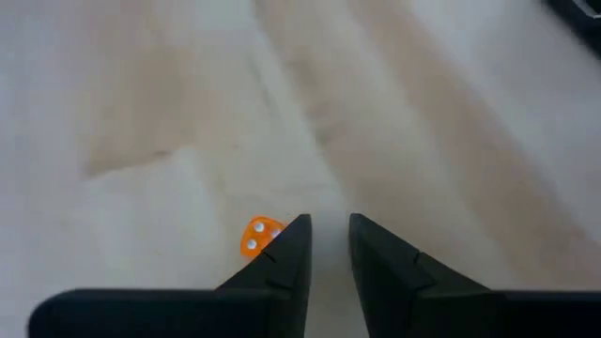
How does the arm need to move the fingertips, in the gripper frame, to reach the orange die?
[1] right: 2.4 cm, down: 0.1 cm and back: 0.1 cm
[2] left: 2.4 cm, down: 0.1 cm and back: 0.1 cm
Answer:
[2] left: 2.4 cm, down: 0.1 cm and back: 0.1 cm
